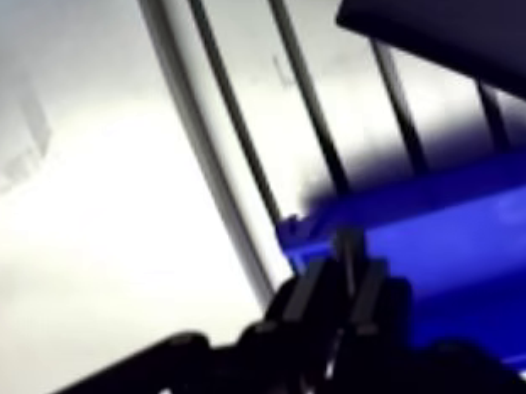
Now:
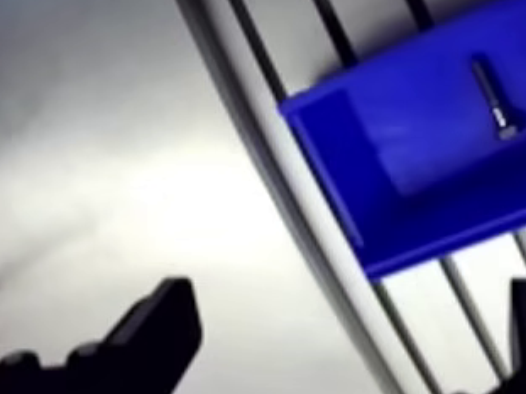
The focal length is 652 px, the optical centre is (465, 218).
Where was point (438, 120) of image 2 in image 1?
[422, 254]
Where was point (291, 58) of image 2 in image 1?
[289, 183]
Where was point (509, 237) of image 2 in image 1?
hidden
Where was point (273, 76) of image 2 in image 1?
[265, 189]
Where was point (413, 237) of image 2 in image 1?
hidden
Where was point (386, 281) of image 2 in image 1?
hidden
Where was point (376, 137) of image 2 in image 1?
hidden
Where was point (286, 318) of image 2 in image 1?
out of view
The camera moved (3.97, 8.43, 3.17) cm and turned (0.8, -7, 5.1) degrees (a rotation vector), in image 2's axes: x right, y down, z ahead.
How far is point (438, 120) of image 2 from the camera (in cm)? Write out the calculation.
Match in image 1: (422, 254)
Lens distortion: small
Corrected for the turn = (422, 254) rotated by (-0.8, 7, -5.1) degrees = (505, 263)
Disparity in y = 263 − 120 = 143 px
Pixels from centre = 263 − 218 = 45 px
Depth = (focal length × move down − pixels from centre × move ahead) / disparity = (652 × 8.43 − 45 × 3.17) / 143 = (5496.36 − 142.65) / 143 = 5353.71 / 143 = 37.4 cm
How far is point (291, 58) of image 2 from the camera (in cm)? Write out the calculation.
Match in image 1: (289, 183)
Lens distortion: too large to triangulate
Depth by eye ≈ 36.9 cm
